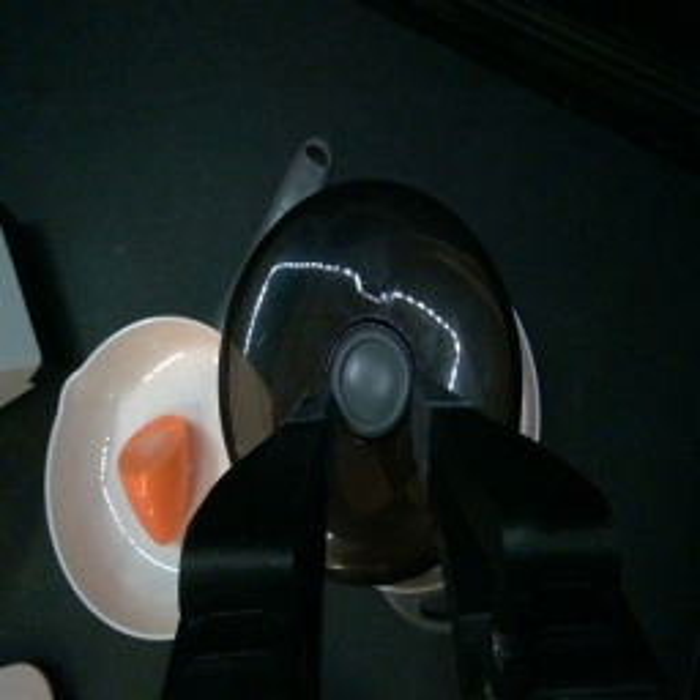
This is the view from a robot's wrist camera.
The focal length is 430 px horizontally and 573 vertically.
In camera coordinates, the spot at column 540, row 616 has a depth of 69 mm.
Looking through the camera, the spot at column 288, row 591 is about 71 mm away.
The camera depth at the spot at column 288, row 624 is 71 mm.
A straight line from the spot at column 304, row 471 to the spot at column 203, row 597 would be 27 mm long.
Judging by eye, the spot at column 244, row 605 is 71 mm from the camera.
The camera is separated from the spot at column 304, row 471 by 90 mm.
